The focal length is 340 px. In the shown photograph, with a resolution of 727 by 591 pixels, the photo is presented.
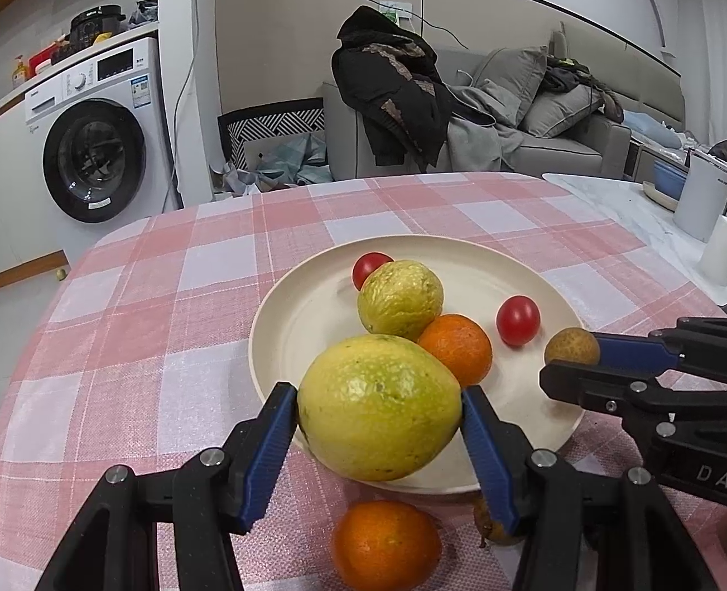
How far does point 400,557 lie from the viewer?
0.291 ft

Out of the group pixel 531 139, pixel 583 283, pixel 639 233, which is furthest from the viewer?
pixel 531 139

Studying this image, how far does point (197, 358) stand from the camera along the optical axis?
20.0cm

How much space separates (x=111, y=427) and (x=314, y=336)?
14.3 cm

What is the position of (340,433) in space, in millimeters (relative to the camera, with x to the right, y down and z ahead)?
(-7, 39, 91)

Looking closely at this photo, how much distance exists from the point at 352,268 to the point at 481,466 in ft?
0.609

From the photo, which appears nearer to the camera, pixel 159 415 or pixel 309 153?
pixel 159 415

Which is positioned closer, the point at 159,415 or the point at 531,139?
the point at 159,415

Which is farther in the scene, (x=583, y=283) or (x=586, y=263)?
(x=586, y=263)

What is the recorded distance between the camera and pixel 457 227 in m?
0.336

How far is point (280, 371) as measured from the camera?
0.591ft

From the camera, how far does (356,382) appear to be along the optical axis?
0.095 metres

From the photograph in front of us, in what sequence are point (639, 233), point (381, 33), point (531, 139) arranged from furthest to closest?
1. point (531, 139)
2. point (381, 33)
3. point (639, 233)

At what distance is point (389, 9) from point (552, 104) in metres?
0.961

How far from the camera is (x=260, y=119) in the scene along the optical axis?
1.525 metres

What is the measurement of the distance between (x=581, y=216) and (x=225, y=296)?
42.2 cm

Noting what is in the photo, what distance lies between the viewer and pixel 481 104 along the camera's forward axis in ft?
3.757

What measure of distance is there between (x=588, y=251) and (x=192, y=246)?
1.343 feet

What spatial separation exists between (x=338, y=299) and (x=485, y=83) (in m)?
1.467

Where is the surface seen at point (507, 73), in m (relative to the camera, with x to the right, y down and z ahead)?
(0.643, -1.017, 1.227)

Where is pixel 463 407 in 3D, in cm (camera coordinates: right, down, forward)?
(3.3, 3.8, 10.8)

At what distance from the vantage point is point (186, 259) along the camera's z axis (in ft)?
0.972

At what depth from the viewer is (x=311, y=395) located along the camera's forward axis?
10.1 cm
